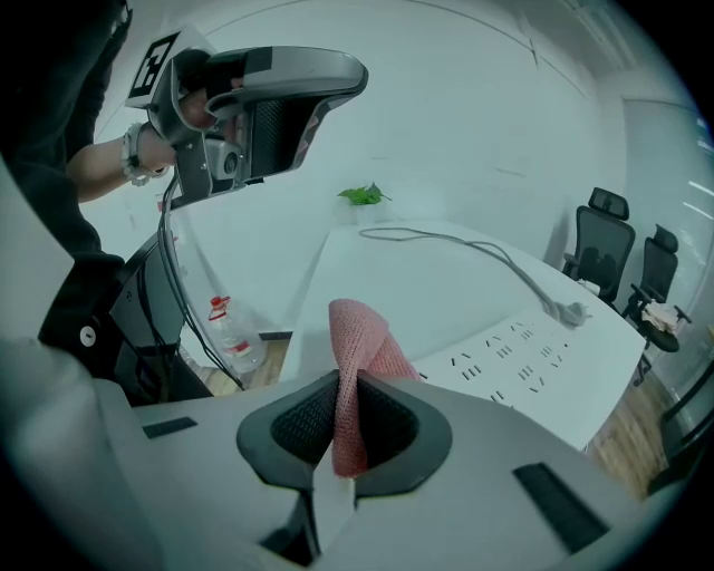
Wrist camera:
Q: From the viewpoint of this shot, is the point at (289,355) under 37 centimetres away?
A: Yes.
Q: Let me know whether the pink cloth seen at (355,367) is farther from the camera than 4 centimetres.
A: Yes.
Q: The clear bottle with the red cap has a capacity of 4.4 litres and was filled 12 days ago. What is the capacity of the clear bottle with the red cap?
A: 4.4 litres
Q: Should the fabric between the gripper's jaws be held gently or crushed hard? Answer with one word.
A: Gently
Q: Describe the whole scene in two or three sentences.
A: A gripper holds a piece of fabric above a white table in a room with white walls, with a cable, a sheet with black marks and a green plant also on or near the table. On the left, a person in dark clothing holds another gripper device, and a clear bottle stands below. Black office chairs are on the right, over a wood-look floor.
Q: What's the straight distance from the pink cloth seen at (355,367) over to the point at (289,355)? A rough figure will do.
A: 11 centimetres.
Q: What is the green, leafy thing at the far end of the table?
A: A potted plant
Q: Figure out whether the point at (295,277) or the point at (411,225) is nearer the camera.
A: The point at (411,225).
